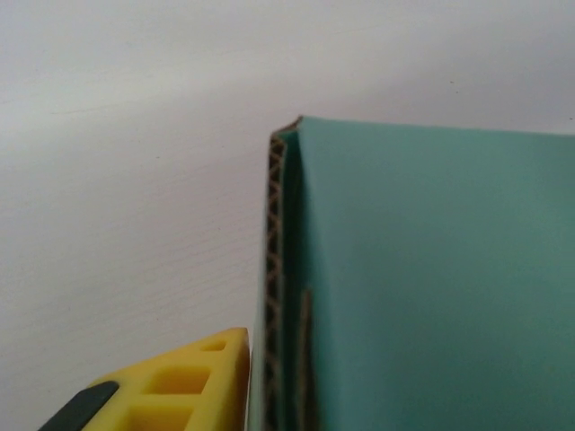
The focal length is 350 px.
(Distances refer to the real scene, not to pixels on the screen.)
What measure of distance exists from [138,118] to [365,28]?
0.157 meters

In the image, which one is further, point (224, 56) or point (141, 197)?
point (224, 56)

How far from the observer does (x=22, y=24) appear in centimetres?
18.8

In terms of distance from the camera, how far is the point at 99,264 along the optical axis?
13.1 centimetres

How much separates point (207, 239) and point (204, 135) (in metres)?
0.055

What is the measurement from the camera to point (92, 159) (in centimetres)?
15.3

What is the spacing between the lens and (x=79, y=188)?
0.146 meters

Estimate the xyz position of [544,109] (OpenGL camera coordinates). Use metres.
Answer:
(0.159, 0.065, -0.213)

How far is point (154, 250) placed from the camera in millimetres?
137

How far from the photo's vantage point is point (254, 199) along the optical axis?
0.154 metres

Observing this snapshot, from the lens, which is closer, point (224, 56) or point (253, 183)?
point (253, 183)

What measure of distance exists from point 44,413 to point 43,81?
0.487ft

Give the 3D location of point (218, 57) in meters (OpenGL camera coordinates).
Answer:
(-0.037, 0.089, -0.196)

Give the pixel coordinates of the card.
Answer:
(431, 287)

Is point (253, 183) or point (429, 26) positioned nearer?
point (253, 183)

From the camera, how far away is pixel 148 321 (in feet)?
0.406

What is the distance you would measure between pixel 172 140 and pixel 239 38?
86 millimetres

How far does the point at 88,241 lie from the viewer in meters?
0.135
